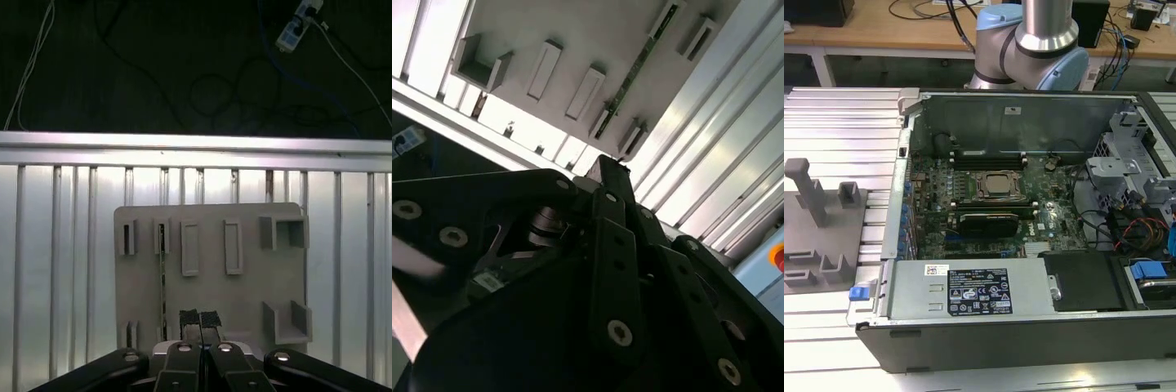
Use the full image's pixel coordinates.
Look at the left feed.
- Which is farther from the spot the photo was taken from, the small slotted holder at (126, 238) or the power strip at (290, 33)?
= power strip
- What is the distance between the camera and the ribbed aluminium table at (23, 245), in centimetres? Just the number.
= 34.4
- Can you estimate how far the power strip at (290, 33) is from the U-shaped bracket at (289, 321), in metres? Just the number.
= 1.193
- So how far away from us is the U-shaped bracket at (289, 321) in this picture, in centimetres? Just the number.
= 35.4
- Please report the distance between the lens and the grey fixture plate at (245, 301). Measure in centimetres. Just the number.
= 35.6
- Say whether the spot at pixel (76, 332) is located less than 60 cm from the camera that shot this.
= Yes
